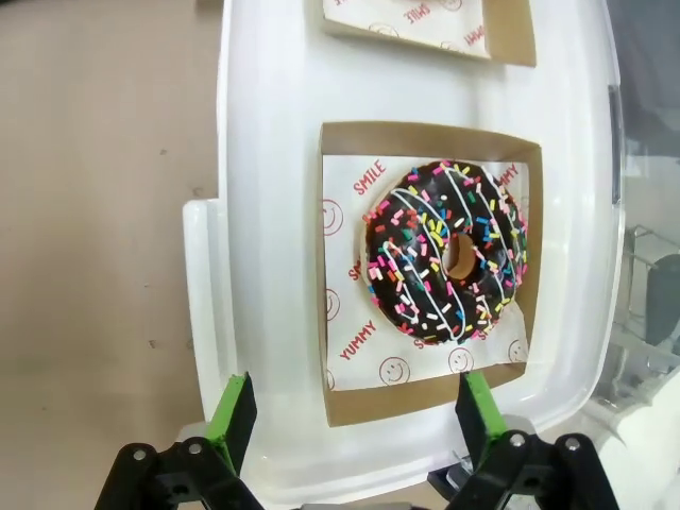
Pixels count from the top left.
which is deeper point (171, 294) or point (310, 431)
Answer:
point (310, 431)
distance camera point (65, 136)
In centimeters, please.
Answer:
14.5
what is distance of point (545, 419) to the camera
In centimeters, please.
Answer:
25.1
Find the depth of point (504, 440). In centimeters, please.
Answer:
9.2
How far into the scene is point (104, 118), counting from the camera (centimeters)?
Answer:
15.1
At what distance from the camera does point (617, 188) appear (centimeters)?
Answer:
23.5
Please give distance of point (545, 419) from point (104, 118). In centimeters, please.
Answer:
34.8
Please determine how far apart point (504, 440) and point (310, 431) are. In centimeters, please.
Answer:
13.6
